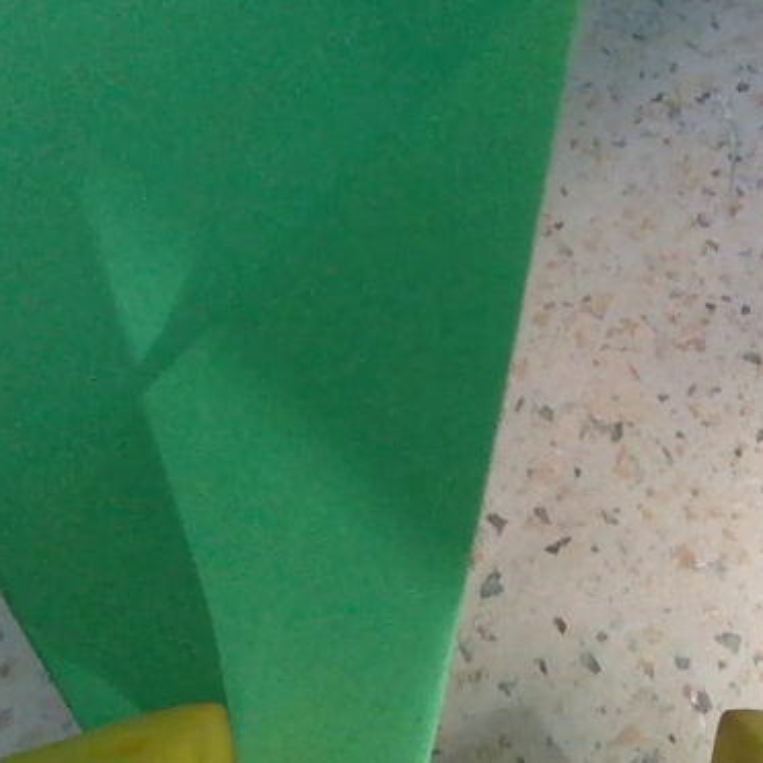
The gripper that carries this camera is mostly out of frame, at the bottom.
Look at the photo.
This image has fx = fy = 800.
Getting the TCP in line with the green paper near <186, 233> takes 2.0 inches to the left and 1.7 inches up.
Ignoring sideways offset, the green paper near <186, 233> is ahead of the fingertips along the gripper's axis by 3.0 inches.
